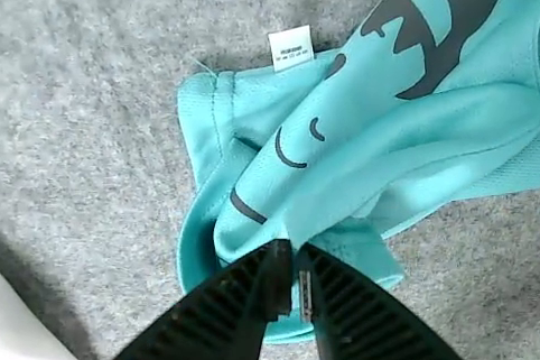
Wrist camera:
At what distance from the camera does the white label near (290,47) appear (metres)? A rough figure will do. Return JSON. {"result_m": 0.18}
